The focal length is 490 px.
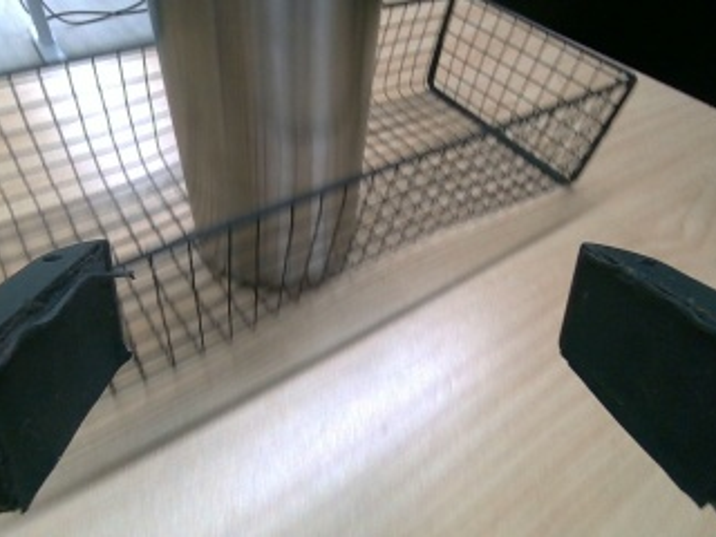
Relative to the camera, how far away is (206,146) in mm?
190

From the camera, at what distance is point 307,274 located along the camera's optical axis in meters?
0.244

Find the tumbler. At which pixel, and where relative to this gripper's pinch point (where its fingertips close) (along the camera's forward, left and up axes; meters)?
(269, 110), offset (0.061, 0.031, 0.059)

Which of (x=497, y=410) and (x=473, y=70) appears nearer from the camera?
(x=497, y=410)

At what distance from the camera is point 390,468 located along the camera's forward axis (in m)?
0.197

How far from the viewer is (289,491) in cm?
18.6

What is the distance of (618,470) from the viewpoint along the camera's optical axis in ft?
0.691

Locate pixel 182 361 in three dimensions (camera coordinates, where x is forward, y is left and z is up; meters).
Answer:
(0.214, 0.080, -0.042)

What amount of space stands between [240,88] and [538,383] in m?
0.182

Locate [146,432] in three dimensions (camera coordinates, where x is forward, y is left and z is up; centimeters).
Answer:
(19.1, 8.7, -6.8)

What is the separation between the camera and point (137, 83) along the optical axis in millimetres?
354

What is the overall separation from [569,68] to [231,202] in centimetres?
37.5

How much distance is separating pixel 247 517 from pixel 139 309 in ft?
0.361

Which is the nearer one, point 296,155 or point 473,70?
point 296,155

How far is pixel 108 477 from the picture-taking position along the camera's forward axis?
0.178 meters

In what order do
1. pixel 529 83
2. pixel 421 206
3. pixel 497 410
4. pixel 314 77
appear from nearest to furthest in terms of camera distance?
pixel 314 77
pixel 497 410
pixel 421 206
pixel 529 83

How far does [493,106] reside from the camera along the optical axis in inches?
15.45

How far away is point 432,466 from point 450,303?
0.283 ft
